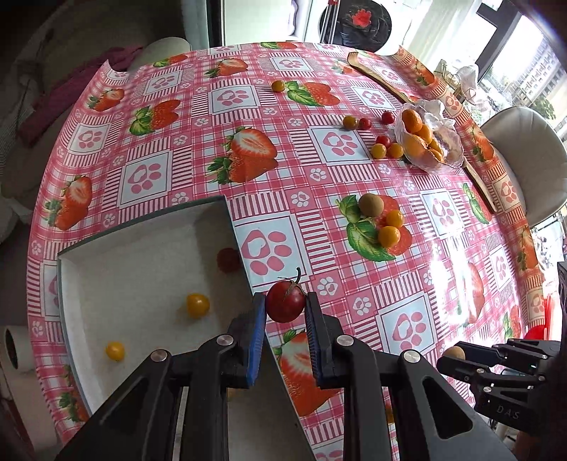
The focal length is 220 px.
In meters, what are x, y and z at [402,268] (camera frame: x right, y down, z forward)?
(0.128, 0.030, 0.217)

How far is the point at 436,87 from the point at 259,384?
67.0cm

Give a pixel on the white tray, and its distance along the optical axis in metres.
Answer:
[142, 255], 0.185 metres

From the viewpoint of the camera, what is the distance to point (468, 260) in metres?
0.232

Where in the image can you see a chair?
[525,160]

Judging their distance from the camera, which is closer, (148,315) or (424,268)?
(148,315)

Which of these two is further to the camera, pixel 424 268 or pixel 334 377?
pixel 424 268

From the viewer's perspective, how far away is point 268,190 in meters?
0.227

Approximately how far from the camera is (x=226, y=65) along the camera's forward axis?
0.307 meters

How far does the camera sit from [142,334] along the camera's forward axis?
0.161 m

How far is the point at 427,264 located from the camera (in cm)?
22.2

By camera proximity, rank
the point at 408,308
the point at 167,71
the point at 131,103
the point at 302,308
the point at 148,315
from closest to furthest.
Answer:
the point at 302,308 < the point at 148,315 < the point at 408,308 < the point at 131,103 < the point at 167,71

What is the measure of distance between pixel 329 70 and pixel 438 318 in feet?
1.548

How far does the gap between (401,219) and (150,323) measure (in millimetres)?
278

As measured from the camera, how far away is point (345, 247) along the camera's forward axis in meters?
0.217

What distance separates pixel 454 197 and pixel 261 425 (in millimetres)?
392

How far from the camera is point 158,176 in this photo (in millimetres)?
219

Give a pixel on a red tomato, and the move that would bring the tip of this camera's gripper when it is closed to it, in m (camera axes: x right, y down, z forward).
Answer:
[285, 300], offset (0.000, -0.004, -0.020)

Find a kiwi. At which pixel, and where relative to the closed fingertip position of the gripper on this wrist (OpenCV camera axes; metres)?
[370, 205], offset (0.089, -0.073, 0.084)

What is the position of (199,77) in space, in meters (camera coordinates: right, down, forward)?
(-0.156, -0.298, 0.291)

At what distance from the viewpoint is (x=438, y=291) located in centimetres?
21.2
